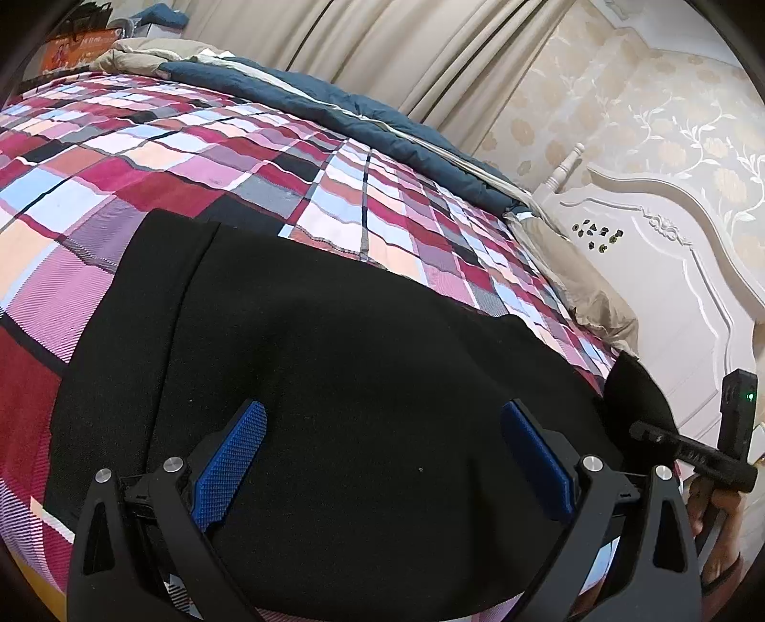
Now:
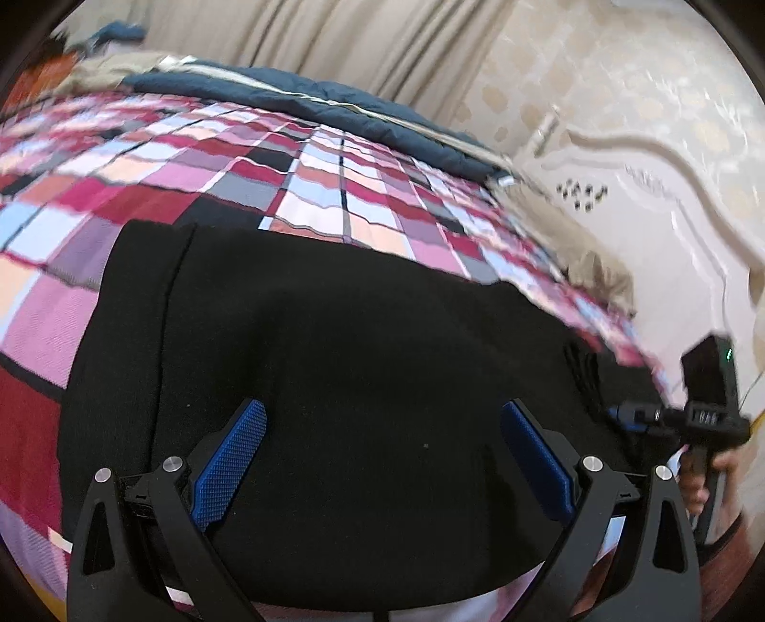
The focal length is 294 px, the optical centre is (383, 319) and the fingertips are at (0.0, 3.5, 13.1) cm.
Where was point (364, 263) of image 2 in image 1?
[377, 282]
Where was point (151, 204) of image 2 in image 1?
[176, 195]
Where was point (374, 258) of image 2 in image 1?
[388, 278]
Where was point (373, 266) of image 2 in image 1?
[386, 286]
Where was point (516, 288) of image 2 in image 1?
[523, 323]
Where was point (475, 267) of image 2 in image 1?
[484, 299]
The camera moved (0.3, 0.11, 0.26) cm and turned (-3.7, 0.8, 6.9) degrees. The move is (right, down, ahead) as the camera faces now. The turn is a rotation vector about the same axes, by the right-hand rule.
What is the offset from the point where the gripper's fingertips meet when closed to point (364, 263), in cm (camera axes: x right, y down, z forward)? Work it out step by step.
Same point in image 1: (377, 282)
Lens distortion: small
With the camera's turn undone = (377, 282) rotated by (3.7, -0.8, -6.9) degrees = (367, 264)
Shift in x = 367 - 364 = 3 px, too small to triangulate
Depth: about 17.3 cm
Right of the camera = (x - centre x) * depth / focal length = (364 - 383) * 17.3 / 294 = -1.1 cm
Down from the camera = (y - centre y) * depth / focal length = (263 - 319) * 17.3 / 294 = -3.3 cm
From the fingertips = (right, down, depth) - fingertips = (-1.1, -3.3, 17.3) - (0.0, 3.5, 13.1) = (-1.1, -6.8, 4.2) cm
Would closing now pinch that exact spot? no
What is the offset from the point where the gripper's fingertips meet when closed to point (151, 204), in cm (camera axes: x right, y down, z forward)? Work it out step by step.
Same point in image 1: (176, 195)
Lens distortion: too large to triangulate
Depth: about 15.5 cm
Right of the camera: about -17.3 cm
Down from the camera: about -8.6 cm
From the fingertips = (right, down, depth) - fingertips = (-17.3, -8.6, 15.5) - (0.0, 3.5, 13.1) = (-17.3, -12.1, 2.4) cm
Would closing now pinch that exact spot? no
